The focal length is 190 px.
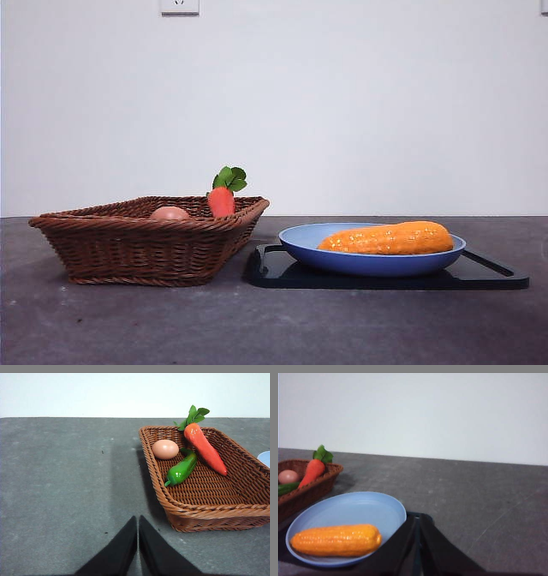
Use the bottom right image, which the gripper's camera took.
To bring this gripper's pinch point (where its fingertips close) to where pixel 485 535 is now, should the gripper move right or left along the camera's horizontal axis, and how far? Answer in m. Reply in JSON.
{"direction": "right", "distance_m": 0.126}

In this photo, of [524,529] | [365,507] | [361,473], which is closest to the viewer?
[524,529]

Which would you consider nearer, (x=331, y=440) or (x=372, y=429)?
(x=372, y=429)

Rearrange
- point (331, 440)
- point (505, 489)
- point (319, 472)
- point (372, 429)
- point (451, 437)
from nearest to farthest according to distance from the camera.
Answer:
point (319, 472) → point (505, 489) → point (451, 437) → point (372, 429) → point (331, 440)

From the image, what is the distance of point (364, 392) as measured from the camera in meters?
0.735

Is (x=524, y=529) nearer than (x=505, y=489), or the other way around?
(x=524, y=529)

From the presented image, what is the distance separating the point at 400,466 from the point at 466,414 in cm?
30.0

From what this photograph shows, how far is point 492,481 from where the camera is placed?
571 millimetres

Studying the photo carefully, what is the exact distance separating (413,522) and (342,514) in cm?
33.4

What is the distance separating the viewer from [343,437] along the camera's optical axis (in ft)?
2.702

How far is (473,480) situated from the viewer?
57.8 centimetres

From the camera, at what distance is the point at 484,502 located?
1.500 feet

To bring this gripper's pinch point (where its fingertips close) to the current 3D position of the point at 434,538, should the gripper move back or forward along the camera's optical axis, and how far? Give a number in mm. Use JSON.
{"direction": "back", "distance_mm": 36}

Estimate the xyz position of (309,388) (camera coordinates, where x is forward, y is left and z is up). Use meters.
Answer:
(0.778, 0.434, 0.350)

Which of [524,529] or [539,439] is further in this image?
[539,439]

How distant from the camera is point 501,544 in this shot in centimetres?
33.1

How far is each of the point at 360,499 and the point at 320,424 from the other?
555mm

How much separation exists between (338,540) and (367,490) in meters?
0.243

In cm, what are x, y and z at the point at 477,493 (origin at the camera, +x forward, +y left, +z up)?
(49.5, -15.9, -5.3)

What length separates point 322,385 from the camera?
2.502 ft

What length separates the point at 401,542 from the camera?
0.274ft

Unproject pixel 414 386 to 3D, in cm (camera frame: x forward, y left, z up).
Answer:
(68.8, 0.7, 31.5)

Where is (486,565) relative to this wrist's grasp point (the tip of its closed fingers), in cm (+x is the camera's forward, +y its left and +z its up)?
(16.8, -10.5, -10.9)

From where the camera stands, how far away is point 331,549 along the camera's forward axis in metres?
0.278

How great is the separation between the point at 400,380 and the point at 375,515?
51.8 cm

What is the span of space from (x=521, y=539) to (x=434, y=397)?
0.535m

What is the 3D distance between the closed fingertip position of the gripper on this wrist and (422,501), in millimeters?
341
